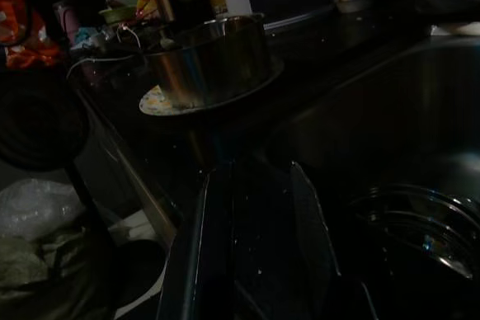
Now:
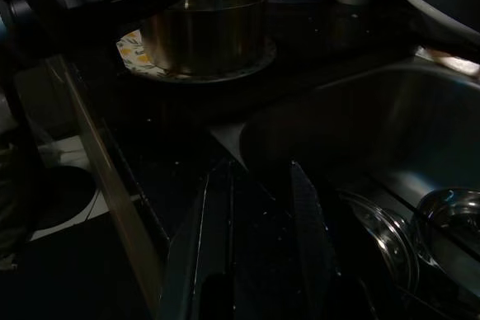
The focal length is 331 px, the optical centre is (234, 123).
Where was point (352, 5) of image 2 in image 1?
[356, 11]
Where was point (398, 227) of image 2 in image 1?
[465, 207]
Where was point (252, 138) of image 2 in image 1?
[281, 148]
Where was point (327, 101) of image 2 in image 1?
[349, 99]
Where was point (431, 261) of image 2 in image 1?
out of view
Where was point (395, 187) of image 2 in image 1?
[455, 171]
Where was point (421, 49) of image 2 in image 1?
[434, 28]
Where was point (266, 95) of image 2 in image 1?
[285, 105]
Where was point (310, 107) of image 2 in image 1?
[333, 108]
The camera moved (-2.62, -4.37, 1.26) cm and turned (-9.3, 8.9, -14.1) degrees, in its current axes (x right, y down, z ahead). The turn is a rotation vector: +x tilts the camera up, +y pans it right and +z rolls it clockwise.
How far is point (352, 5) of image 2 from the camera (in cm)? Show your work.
In image 1: (356, 11)
Lens distortion: small
Without the rotation = (356, 11) rotated by (9.3, -8.9, 14.1) degrees = (336, -16)
Parallax in y = -16 - 5 = -21 px
Pixels from centre = -16 - 123 = -139 px
Depth = (focal length * move down - pixels from centre * move ahead) / parallax = (331 * (-4.37) - (-139) * 1.26) / (-21) = (-1446.47 - (-175.14)) / (-21) = -1271.33 / (-21) = 60.5 cm
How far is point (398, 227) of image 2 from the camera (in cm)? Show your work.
In image 1: (465, 207)
Lens distortion: small
Without the rotation = (465, 207) rotated by (9.3, -8.9, 14.1) degrees = (372, 189)
Parallax in y = 189 - 227 = -38 px
Pixels from centre = 189 - 123 = 66 px
Depth = (focal length * move down - pixels from centre * move ahead) / parallax = (331 * (-4.37) - 66 * 1.26) / (-38) = (-1446.47 - 83.16) / (-38) = -1529.63 / (-38) = 40.3 cm
